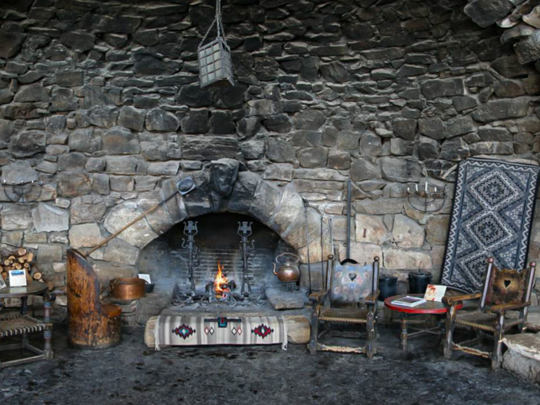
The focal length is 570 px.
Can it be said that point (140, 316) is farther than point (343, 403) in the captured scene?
Yes

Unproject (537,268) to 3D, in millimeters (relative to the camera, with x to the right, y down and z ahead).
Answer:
(2248, 555, 4979)

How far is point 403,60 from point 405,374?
2.87m

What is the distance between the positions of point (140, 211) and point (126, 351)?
4.67 ft

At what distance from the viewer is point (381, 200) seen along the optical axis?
553cm

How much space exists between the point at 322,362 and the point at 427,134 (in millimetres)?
2402

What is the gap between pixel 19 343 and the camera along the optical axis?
4.50 metres

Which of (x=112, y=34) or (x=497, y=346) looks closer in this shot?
(x=497, y=346)

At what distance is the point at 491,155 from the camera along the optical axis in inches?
203

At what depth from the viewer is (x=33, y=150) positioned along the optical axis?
5225 millimetres

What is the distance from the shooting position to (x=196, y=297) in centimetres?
556

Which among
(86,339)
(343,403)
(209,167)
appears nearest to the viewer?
(343,403)

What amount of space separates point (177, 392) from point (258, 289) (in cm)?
229

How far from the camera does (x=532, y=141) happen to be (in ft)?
16.3

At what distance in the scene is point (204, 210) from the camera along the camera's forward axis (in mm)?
5344

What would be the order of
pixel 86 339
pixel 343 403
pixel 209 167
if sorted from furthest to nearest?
pixel 209 167 > pixel 86 339 > pixel 343 403

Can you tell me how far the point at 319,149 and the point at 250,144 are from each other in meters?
0.67

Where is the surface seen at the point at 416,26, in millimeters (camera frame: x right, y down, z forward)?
(1316, -1584, 5240)

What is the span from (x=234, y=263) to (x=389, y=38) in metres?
2.69

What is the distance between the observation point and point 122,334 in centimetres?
489

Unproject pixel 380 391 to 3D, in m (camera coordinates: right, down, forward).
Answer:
(0.72, 1.23, 3.77)

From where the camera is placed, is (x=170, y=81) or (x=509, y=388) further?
(x=170, y=81)

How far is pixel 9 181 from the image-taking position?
516 centimetres
